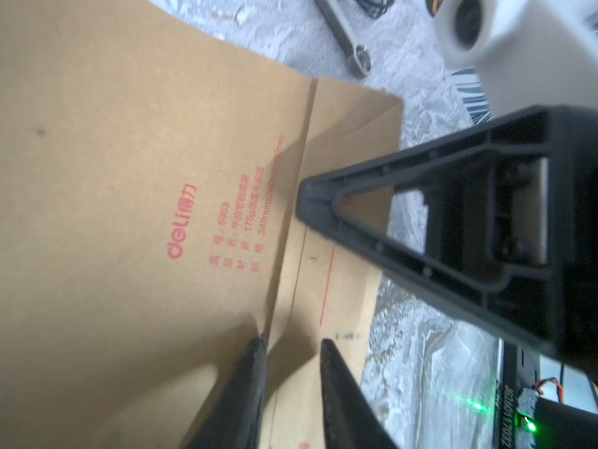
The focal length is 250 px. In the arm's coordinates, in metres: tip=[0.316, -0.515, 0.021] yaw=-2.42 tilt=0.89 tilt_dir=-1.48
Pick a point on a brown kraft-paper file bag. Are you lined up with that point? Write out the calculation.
Brown kraft-paper file bag: at (132, 194)
Spot straight below the gripper: (284, 351)
Offset right in the picture ~ -0.056 m
Offset up in the picture ~ 0.052 m
Picture right, in the arm's axes = (cos(yaw), sin(yaw)) = (cos(-2.42), sin(-2.42)) = (-0.751, -0.661)
Picture up, in the arm's axes = (-sin(yaw), cos(yaw)) = (0.661, -0.751)
Move = offset right * picture right + offset up * picture up = -0.056 * (-0.751, -0.661) + 0.052 * (0.661, -0.751) = (0.076, -0.002) m
Target = tip + move = (0.316, -0.515) + (0.076, -0.002) = (0.392, -0.517) m
Distance to move = sqrt(0.076**2 + (-0.002)**2) = 0.076 m
Lined up (within 0.02 m)? 0.076 >= 0.02, so no
